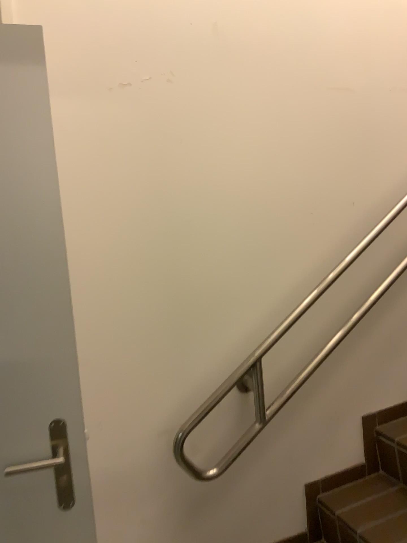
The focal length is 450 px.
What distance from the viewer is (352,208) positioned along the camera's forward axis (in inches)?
63.8

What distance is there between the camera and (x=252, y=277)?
1.47m

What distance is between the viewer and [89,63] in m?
1.23

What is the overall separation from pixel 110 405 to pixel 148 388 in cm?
12

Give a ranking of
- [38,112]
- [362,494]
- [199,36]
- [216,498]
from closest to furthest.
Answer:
[38,112] → [199,36] → [216,498] → [362,494]

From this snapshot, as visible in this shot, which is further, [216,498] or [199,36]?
[216,498]

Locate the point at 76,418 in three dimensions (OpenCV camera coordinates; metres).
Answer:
(-0.31, 0.37, 1.12)

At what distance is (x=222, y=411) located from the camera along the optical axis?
1.47m

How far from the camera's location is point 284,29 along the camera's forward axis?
1.47 metres

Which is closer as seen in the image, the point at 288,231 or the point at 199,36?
the point at 199,36

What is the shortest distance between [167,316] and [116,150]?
0.50 metres

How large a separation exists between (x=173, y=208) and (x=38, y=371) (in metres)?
0.59

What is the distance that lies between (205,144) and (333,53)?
23.0 inches

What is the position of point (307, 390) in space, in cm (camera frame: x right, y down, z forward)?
(37, 44, 159)

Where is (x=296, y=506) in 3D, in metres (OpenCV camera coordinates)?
(0.33, 0.85, 1.61)

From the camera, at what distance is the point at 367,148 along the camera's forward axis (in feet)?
5.34

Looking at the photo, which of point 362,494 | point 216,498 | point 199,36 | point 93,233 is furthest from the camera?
point 362,494

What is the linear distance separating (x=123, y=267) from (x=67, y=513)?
25.2 inches

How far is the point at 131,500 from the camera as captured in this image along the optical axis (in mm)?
1354

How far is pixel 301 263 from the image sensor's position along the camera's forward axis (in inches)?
61.0

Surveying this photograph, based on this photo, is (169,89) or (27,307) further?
(169,89)

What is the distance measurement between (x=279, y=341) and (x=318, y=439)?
1.34 feet

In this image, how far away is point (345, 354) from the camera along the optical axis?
1.65m
